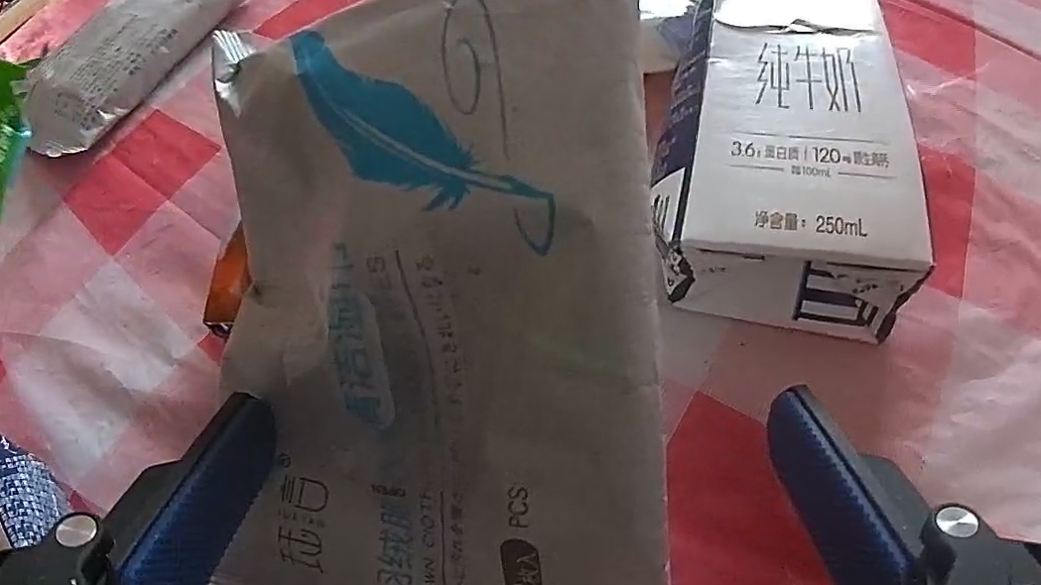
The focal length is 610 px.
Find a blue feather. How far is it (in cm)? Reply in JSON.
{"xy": [386, 125], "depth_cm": 9.0}
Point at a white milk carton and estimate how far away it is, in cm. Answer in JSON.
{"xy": [812, 127], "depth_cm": 13.1}
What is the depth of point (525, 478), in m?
0.089
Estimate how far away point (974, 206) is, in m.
0.150
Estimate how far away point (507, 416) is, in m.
0.090
